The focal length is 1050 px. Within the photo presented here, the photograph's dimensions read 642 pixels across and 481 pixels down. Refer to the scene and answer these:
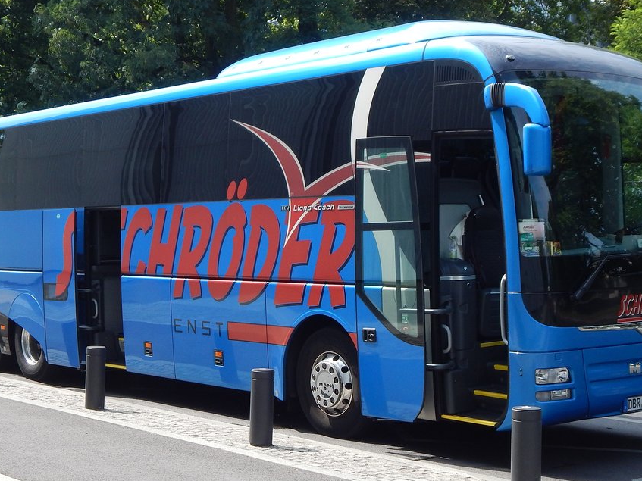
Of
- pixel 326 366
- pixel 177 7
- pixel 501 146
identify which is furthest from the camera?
pixel 177 7

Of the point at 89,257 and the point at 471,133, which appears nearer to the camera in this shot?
the point at 471,133

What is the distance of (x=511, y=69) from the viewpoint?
8.60 m

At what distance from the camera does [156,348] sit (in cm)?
1248

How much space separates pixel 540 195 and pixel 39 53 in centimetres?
2646

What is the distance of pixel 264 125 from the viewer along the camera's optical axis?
11027 millimetres

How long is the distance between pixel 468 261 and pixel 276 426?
127 inches

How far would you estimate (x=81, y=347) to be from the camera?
547 inches

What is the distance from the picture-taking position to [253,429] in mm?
9465

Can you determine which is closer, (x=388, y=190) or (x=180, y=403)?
(x=388, y=190)

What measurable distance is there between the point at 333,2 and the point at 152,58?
5.24m

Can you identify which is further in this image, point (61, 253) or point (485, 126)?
point (61, 253)

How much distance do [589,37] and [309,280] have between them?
3542cm

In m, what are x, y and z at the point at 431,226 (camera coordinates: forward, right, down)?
(9.04, 0.95, -0.12)

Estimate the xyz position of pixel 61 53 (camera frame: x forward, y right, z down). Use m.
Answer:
(27.08, -6.68, -4.81)

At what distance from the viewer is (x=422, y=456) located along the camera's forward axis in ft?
30.8

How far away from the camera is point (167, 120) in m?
12.5

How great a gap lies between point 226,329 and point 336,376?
1.88 meters

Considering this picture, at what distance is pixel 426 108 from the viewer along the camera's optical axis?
9148mm

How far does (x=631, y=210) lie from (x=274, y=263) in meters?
3.69

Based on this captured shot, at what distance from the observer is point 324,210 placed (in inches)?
398

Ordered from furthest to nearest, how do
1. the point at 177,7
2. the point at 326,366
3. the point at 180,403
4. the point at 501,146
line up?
the point at 177,7 → the point at 180,403 → the point at 326,366 → the point at 501,146

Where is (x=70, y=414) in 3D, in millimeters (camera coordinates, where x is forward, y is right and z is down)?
(11348, -2685, 1865)
